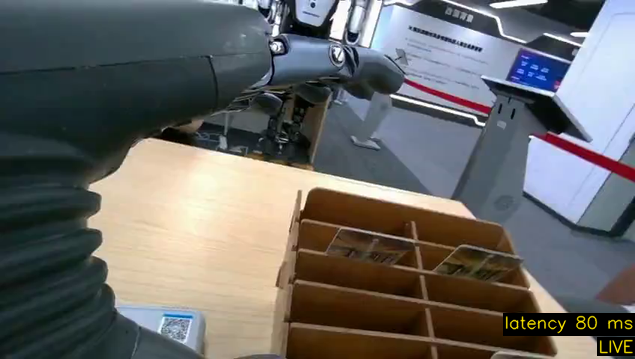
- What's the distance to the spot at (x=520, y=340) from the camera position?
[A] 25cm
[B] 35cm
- [A] 25cm
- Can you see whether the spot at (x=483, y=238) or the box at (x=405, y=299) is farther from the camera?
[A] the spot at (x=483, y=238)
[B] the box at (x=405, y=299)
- [A] the spot at (x=483, y=238)
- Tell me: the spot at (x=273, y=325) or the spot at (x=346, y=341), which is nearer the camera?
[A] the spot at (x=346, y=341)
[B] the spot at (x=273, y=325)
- [A] the spot at (x=346, y=341)
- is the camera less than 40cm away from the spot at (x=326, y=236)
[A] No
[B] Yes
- [B] Yes
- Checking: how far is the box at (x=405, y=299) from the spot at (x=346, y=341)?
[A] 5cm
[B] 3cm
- [A] 5cm
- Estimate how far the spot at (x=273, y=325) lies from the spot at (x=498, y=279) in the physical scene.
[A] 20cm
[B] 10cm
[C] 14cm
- [A] 20cm
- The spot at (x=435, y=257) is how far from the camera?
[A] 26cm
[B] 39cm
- [A] 26cm
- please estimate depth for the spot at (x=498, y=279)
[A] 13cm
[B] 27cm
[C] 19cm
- [B] 27cm
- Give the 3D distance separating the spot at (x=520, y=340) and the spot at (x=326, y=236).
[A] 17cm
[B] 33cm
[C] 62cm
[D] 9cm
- [A] 17cm
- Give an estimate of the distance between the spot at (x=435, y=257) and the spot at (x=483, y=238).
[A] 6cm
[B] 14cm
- [A] 6cm
